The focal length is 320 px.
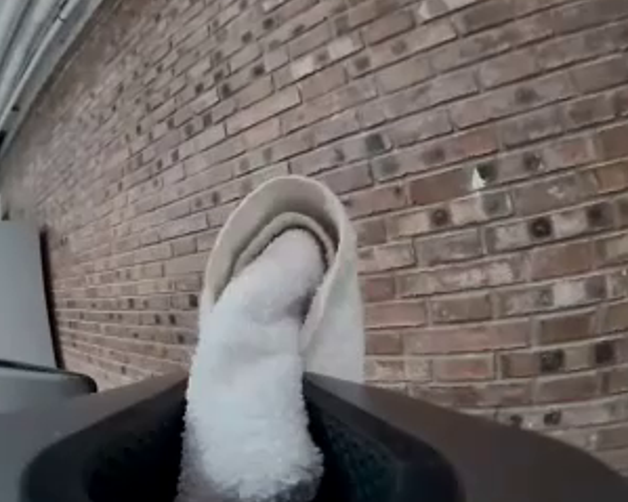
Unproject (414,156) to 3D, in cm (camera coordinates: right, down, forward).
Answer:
(20.2, -18.2, 61.0)

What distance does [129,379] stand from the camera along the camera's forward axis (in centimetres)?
118.2

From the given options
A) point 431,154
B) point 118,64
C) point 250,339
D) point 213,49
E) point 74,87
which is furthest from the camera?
point 74,87

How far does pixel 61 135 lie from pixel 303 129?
1.59 metres

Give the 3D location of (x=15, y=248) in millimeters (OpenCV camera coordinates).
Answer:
(-1729, 29, 1367)

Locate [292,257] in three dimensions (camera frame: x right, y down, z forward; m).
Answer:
(-0.007, 0.002, 0.115)

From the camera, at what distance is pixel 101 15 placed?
3.698ft

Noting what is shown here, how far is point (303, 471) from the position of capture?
0.07 meters

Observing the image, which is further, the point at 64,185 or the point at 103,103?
the point at 64,185

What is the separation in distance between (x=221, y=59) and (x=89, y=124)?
90.0cm

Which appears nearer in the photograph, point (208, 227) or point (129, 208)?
point (208, 227)

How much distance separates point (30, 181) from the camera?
67.32 inches

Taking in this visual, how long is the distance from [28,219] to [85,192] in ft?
3.74

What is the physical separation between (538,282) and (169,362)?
3.564ft

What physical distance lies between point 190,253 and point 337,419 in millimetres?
931

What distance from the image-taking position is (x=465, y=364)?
1.978ft

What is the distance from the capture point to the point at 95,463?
4.6cm

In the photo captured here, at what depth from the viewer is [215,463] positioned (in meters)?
0.07

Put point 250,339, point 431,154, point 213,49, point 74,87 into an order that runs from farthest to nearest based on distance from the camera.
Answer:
point 74,87
point 213,49
point 431,154
point 250,339

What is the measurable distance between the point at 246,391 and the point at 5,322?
209.5 cm

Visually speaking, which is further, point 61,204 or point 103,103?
point 61,204

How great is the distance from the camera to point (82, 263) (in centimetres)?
130.6

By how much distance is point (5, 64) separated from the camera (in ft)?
4.24
